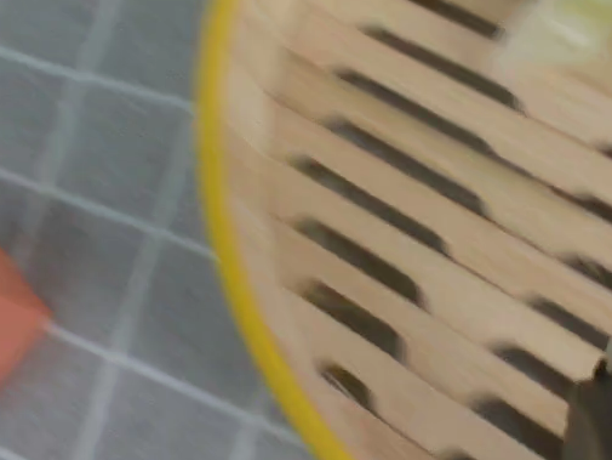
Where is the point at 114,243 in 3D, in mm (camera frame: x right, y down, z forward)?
(-61, 4, 347)

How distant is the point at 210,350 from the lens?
1.071 ft

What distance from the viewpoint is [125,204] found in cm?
34.8

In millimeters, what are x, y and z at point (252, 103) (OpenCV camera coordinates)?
(-15, -35, 299)

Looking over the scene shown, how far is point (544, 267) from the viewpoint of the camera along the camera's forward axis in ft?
0.903

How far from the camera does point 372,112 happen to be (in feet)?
0.997

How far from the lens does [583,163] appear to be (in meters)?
0.280

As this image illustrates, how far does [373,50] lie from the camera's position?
12.05 inches

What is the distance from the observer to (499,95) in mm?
292

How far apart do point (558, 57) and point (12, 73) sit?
19.0 centimetres

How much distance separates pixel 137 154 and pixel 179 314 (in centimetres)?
5.6

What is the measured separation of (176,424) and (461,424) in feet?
0.313

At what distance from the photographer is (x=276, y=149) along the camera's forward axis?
30.6 cm

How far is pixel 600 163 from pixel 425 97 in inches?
1.95

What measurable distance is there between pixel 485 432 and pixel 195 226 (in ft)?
0.385

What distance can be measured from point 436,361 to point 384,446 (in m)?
0.025

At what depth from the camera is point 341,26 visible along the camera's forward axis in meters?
0.310

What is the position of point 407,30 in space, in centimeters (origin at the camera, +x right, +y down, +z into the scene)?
(2.8, -5.5, 30.4)
